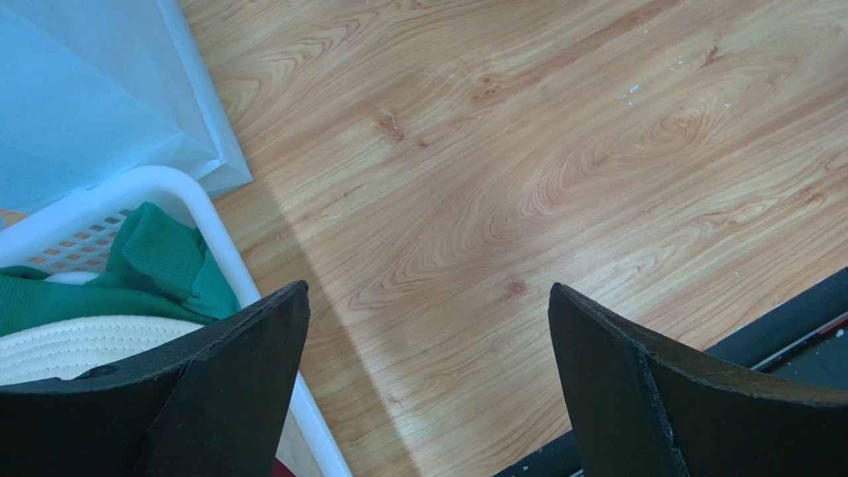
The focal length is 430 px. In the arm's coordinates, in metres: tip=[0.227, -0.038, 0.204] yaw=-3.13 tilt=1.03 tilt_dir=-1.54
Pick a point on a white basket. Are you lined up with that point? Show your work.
White basket: at (57, 242)
Where the gripper would land, going straight down: (438, 304)
Offset right in the picture ≈ -0.232 m
Offset up in the picture ≈ 0.033 m
Picture right, in the arm's axes = (cos(yaw), sin(yaw)) = (cos(-3.13), sin(-3.13)) = (-1.000, -0.012)
Picture up, in the arm's axes = (-sin(yaw), cos(yaw)) = (0.012, -1.000)
Move = offset right × picture right + offset up × picture up = -0.232 × (-1.000, -0.012) + 0.033 × (0.012, -1.000) = (0.232, -0.030) m
Target = tip + move = (0.227, -0.038) + (0.232, -0.030) = (0.459, -0.068) m
Distance to move = √(0.232² + (-0.030)²) = 0.234 m
Lined up (within 0.02 m)? 0.234 ≥ 0.02, so no
